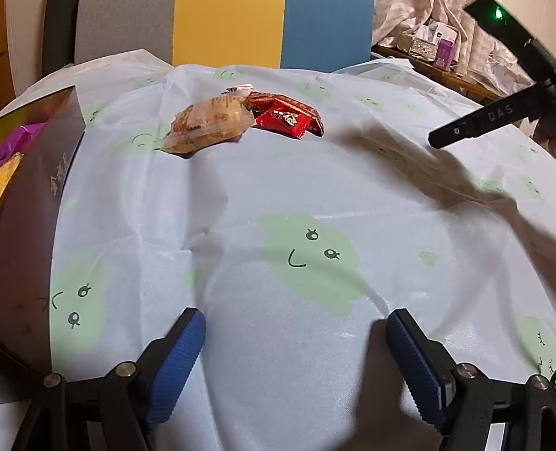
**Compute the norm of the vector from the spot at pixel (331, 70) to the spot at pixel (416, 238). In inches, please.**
38.7 inches

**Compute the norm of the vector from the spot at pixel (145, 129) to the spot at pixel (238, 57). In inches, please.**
30.9 inches

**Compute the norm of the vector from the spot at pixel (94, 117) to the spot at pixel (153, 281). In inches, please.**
9.6 inches

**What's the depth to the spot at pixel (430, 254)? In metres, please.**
0.146 metres

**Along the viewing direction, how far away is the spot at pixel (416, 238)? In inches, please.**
6.1 inches

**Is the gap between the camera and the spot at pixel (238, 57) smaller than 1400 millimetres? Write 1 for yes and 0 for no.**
1

